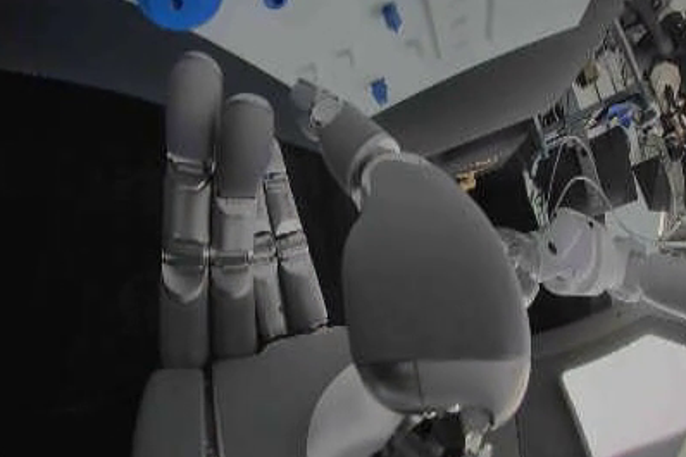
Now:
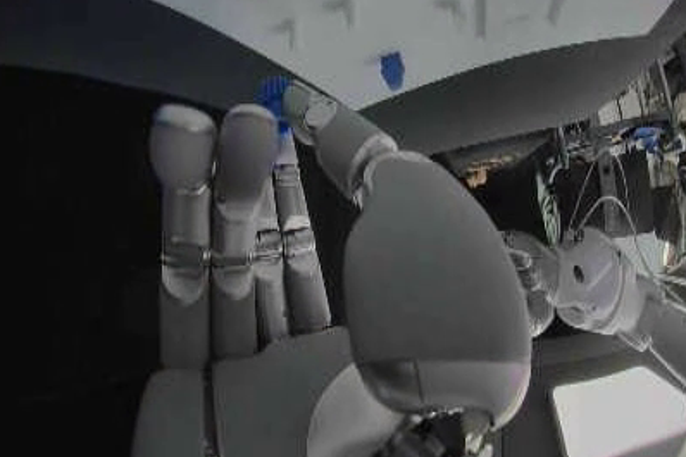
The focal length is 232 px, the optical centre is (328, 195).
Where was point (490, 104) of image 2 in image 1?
[459, 108]
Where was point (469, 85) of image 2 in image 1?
[439, 95]
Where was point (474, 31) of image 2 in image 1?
[433, 57]
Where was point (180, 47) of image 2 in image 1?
[232, 81]
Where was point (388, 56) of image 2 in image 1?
[376, 82]
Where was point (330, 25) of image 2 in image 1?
[337, 65]
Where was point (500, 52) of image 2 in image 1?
[456, 67]
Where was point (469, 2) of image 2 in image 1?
[426, 40]
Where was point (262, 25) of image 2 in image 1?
[294, 67]
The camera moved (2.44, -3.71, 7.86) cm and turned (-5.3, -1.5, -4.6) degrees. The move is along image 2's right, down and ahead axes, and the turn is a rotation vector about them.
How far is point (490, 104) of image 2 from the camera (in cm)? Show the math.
In image 1: (459, 108)
Lens distortion: too large to triangulate
Depth ≈ 30.8 cm
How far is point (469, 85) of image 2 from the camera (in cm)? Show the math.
In image 1: (439, 95)
Lens distortion: too large to triangulate
Depth ≈ 25.3 cm
